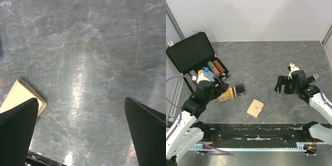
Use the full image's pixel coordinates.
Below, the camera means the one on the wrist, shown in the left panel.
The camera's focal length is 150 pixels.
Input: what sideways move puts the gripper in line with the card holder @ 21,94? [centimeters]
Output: Lining my fingers up with the card holder @ 21,94 takes a sideways move of 11.9 centimeters to the left.
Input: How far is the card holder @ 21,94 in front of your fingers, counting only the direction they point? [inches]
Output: The remaining forward travel before the fingers are even with the card holder @ 21,94 is 3.4 inches.
